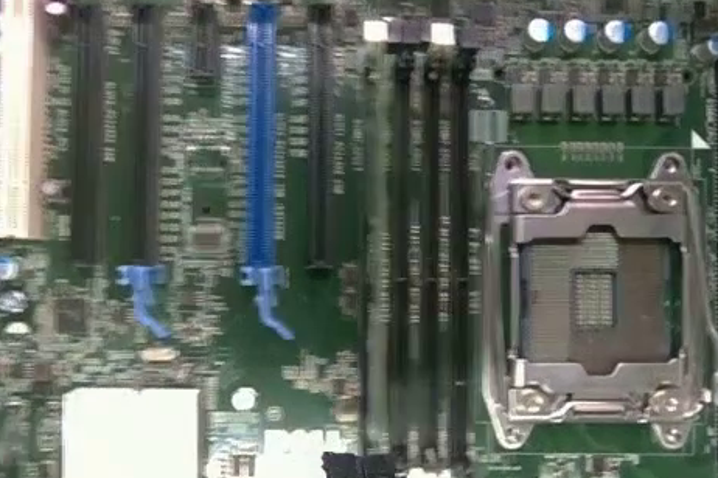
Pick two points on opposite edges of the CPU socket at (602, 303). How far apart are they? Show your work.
Real span ≈ 8.3 cm
Edges: (602, 180), (602, 421)
Apparent span = 421 - 180 = 241 px
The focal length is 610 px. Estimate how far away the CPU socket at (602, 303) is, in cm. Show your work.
Distance from the camera = focal length · real span / apparent span = 610 · 8.3 / 241 = 21.0 cm
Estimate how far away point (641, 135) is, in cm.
21.6
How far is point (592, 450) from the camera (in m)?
0.21
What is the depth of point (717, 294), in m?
0.21
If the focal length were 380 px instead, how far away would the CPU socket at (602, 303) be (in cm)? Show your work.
Distance from the camera = focal length · real span / apparent span = 380 · 8.3 / 241 = 13.1 cm
